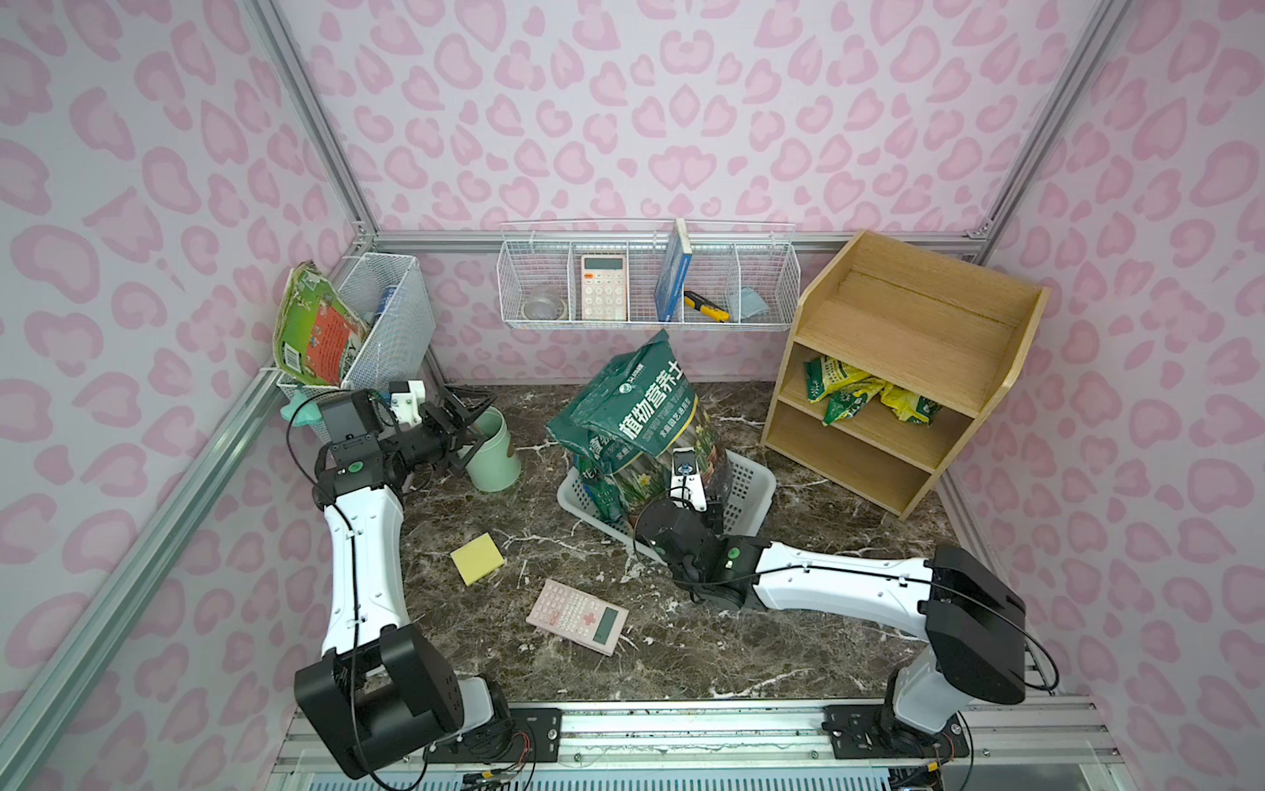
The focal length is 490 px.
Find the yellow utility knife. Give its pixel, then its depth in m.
(712, 309), 0.984 m
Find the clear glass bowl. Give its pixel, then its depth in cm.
(535, 308), 98.4 cm
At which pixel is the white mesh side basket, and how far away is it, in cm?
(398, 305), 89.0 cm
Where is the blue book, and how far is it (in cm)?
(673, 265), 89.3 cm
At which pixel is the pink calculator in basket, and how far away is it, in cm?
(604, 294), 96.5 cm
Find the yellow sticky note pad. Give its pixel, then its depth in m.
(474, 561), 0.936 m
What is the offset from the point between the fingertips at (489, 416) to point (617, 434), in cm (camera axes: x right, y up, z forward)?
19.9, -2.7, -1.1
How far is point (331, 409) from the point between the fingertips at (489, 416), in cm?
22.5
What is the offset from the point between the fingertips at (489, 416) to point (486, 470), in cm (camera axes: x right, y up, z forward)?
-8.3, -10.8, 23.6
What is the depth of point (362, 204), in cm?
90.3
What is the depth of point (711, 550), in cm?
61.9
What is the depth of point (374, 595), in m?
0.441
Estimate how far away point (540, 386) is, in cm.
123.0
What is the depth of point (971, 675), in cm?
44.7
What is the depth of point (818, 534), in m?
0.965
